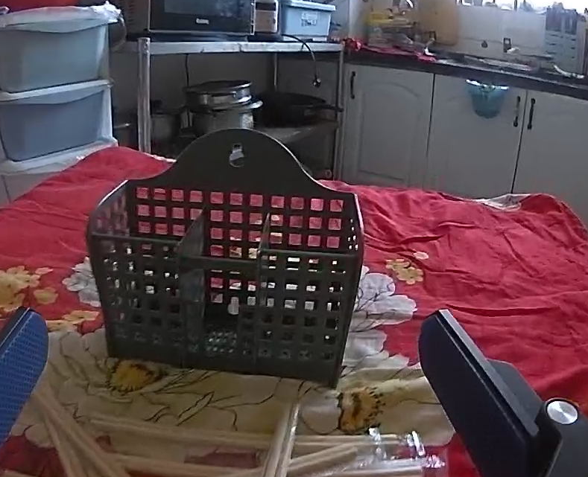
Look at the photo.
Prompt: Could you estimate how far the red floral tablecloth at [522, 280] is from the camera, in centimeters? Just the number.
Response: 44.1

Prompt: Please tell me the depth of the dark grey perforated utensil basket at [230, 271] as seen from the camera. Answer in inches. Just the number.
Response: 11.3

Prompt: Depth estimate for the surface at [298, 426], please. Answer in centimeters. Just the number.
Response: 27.4

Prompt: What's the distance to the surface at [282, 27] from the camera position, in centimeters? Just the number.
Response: 160.3

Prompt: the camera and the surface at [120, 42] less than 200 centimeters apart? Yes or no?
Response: Yes

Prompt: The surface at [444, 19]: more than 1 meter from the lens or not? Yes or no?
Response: Yes

